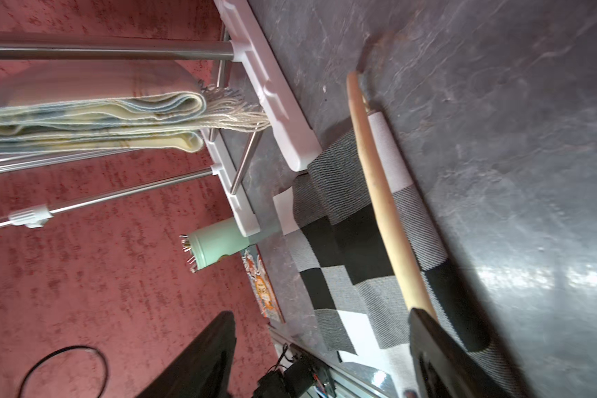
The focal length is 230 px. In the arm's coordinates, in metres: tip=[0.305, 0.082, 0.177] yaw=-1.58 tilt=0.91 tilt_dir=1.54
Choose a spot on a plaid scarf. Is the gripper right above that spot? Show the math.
Plaid scarf: pixel (99, 115)
Spot straight below the gripper: (394, 269)
Offset right in the image ≈ -0.284 m
Offset up in the image ≈ 0.050 m
Image right, in the arm's axes = (cos(yaw), sin(yaw)) = (cos(-1.58), sin(-1.58)) = (-0.009, -1.000)
Image up, in the arm's axes = (-sin(yaw), cos(yaw)) = (1.000, -0.009)
Move = offset right * image right + offset up * image up = -0.284 * (-0.009, -1.000) + 0.050 * (1.000, -0.009) = (0.053, 0.284) m
Goal = tip + move = (0.305, 0.082) + (0.053, 0.284) = (0.358, 0.366) m
Length of the move = sqrt(0.053^2 + 0.284^2) = 0.289 m
Lined up (within 0.02 m)? 0.289 >= 0.02, so no
